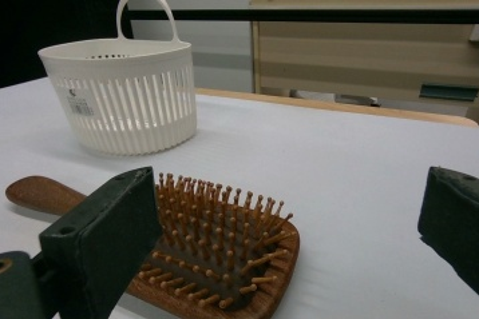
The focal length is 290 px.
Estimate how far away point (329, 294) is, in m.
0.160
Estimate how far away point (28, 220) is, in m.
0.219
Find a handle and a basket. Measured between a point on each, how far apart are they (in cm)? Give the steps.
Handle: pixel (36, 192), depth: about 22.2 cm
Basket: pixel (121, 78), depth: about 26.0 cm
Offset across the image: about 11.0 cm
Depth offset = 26.0 - 22.2 = 3.8 cm
Total distance = sqrt(offset across the image^2 + depth offset^2) = sqrt(11.0^2 + 3.8^2) = 11.6 cm
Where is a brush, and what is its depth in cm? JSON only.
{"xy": [216, 272], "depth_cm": 15.3}
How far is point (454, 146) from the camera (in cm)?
30.8
